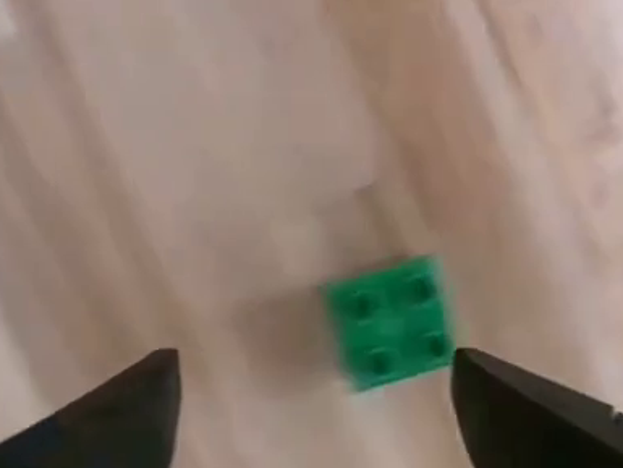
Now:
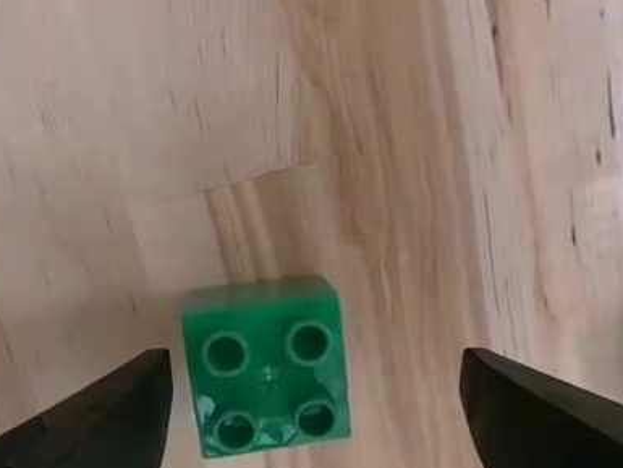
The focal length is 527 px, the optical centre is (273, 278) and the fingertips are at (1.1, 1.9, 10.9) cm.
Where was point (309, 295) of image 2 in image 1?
[411, 266]
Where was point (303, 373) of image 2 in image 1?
[418, 316]
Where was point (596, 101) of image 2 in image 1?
[590, 94]
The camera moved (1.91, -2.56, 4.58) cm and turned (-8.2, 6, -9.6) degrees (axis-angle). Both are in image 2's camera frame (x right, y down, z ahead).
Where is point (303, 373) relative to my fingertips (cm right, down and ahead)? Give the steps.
Match in image 1: (418, 316)
Lens distortion: small
Corrected for the turn = (418, 316) rotated by (8.2, -6, 9.6) degrees = (358, 259)
Parallax in y = 259 - 373 = -114 px
Pixels from centre = 259 - 278 = -19 px
Depth = (focal length × move down - pixels from centre × move ahead) / parallax = (527 × (-2.56) - (-19) × 4.58) / (-114) = (-1349.12 - (-87.02)) / (-114) = -1262.1 / (-114) = 11.1 cm
Right of the camera = (x - centre x) × depth / focal length = (303 - 273) × 11.1 / 527 = 0.6 cm
Down from the camera = (y - centre y) × depth / focal length = (373 - 278) × 11.1 / 527 = 2.0 cm
From the fingertips = (right, down, depth) - fingertips = (0.6, 2.0, 11.1) - (1.1, 1.9, 10.9) = (-0.5, 0.1, 0.2) cm
Between the fingers? yes
